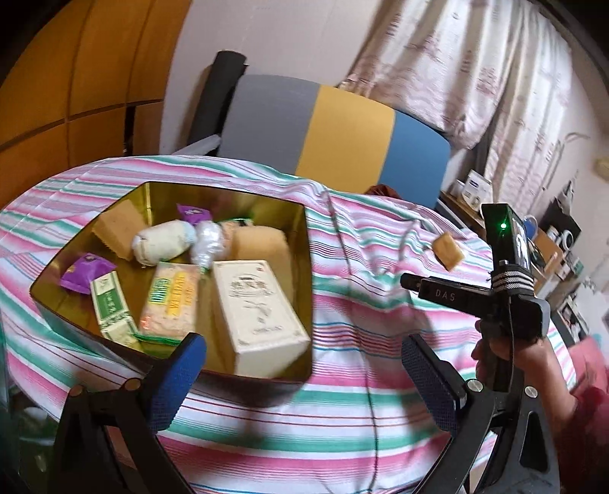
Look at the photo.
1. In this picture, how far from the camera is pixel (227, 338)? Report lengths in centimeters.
Approximately 15.1 centimeters.
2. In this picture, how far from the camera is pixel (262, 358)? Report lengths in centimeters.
Approximately 14.6 centimeters.
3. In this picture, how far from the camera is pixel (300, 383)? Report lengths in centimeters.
Approximately 13.3 centimeters.
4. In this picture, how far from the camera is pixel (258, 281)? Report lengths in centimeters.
Approximately 19.2 centimeters.
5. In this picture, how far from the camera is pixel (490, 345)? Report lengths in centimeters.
Approximately 15.3 centimeters.
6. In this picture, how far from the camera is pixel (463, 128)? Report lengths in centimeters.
Approximately 85.5 centimeters.
